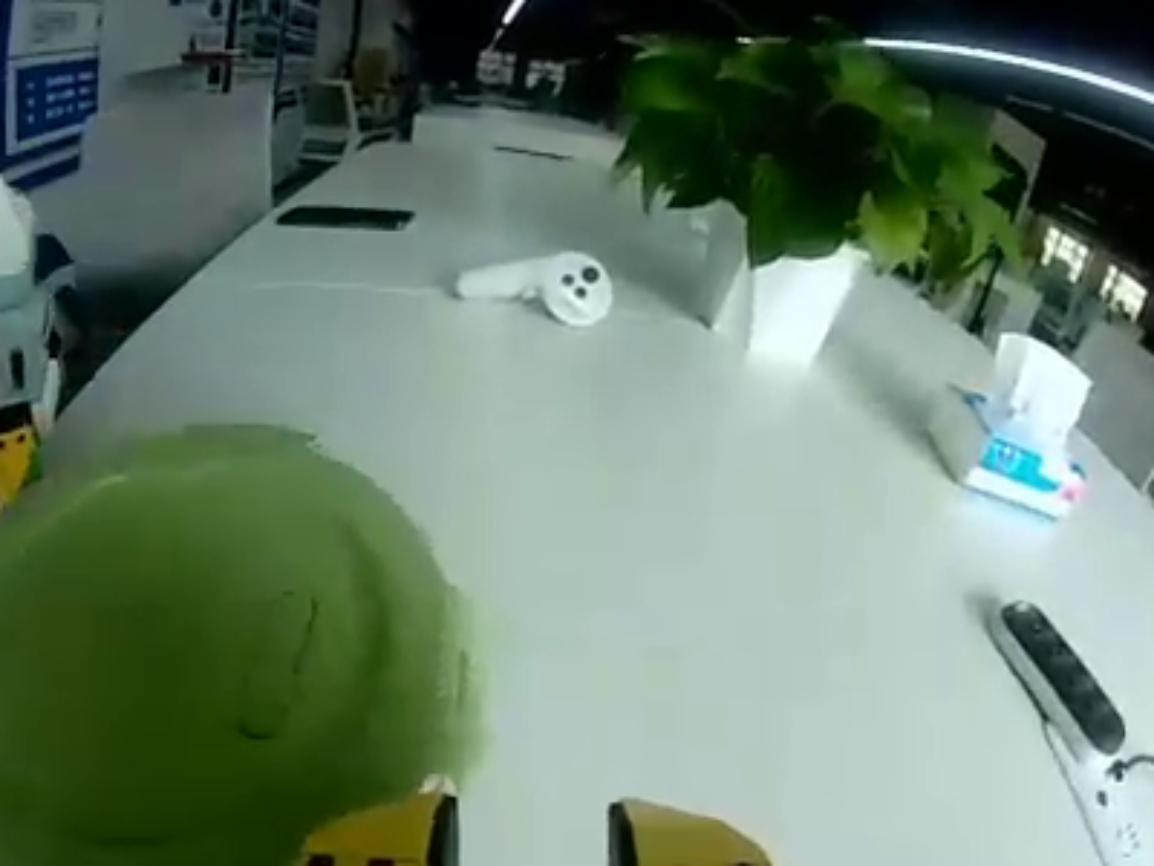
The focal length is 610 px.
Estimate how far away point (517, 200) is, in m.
0.89
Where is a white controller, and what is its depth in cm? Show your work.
Position in the image: (572, 281)
Edge pixels: (457, 288), (610, 288)
Size in the image = 610 - 457 = 153 px
Actual size ≈ 13.1 cm
Distance from the camera = focal length × actual size / size in the image = 610 × 13.1 / 153 = 52.2 cm
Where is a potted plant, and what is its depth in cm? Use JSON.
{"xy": [829, 171], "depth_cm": 36.7}
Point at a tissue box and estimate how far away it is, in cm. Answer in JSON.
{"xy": [1034, 480], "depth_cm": 39.1}
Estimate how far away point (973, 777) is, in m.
0.21
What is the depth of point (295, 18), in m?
3.16
